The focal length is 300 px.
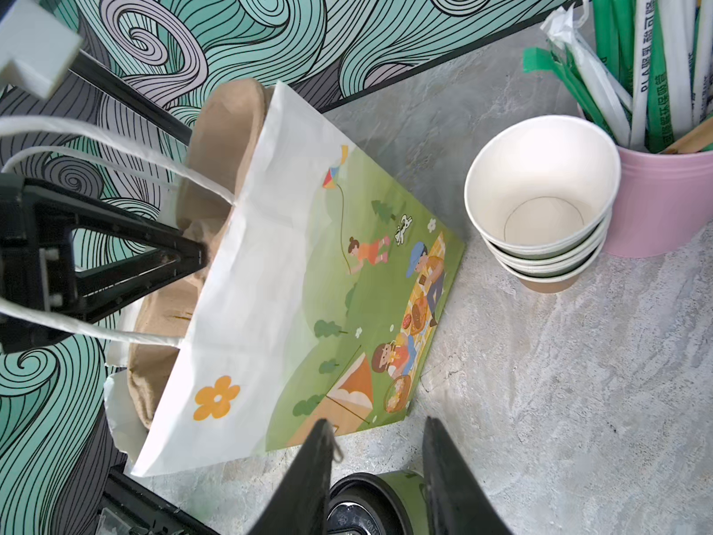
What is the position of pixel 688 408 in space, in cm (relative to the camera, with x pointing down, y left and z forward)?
(10.8, -27.2, 23.0)

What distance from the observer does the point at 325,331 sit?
213 millimetres

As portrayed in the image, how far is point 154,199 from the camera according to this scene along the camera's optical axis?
0.77 metres

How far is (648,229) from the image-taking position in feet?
0.75

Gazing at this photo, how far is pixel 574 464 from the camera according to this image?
0.26 m

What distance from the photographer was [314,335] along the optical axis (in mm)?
206

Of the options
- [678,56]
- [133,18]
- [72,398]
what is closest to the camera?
[678,56]

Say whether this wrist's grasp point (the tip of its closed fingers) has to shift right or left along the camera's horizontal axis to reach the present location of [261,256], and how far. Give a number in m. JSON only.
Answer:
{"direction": "left", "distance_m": 0.056}

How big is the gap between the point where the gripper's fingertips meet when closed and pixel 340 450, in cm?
34.3

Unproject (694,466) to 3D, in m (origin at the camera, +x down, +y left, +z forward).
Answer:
(0.146, -0.265, 0.220)

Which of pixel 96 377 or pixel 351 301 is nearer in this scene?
pixel 351 301

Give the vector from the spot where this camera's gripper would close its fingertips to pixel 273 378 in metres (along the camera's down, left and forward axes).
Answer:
(0.016, 0.056, 0.097)

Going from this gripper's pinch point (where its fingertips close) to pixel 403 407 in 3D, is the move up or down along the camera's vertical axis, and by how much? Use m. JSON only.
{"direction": "down", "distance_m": 0.098}

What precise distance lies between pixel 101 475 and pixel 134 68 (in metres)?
0.80

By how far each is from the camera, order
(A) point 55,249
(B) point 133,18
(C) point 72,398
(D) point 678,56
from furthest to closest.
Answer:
(C) point 72,398, (B) point 133,18, (D) point 678,56, (A) point 55,249

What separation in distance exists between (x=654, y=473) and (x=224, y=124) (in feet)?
1.37

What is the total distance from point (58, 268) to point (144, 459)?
0.10 meters

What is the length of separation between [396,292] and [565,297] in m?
0.18

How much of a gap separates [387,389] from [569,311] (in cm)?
19.9

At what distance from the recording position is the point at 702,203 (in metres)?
0.19

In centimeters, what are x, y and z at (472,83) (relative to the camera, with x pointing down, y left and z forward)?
(-26.3, -17.8, 44.5)

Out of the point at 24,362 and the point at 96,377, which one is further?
the point at 96,377

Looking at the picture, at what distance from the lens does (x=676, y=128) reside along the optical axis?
0.655 feet

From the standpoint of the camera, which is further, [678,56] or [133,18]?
[133,18]

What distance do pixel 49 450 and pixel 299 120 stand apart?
2.595 ft

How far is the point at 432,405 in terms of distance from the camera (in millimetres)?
344

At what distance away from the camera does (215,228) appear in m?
0.20
